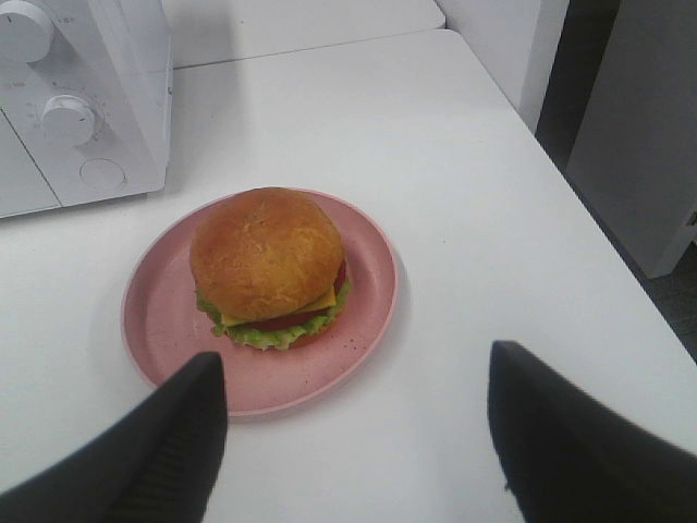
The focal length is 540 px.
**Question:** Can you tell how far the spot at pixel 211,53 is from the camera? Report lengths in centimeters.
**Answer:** approx. 69.2 cm

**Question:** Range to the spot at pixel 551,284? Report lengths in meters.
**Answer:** approx. 0.434 m

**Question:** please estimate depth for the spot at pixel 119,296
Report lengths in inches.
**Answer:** approx. 17.5 in

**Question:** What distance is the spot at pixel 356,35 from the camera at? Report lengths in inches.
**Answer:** approx. 27.9 in

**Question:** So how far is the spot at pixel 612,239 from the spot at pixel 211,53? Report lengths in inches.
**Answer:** approx. 41.1 in

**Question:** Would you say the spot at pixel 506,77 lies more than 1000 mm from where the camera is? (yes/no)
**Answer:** no

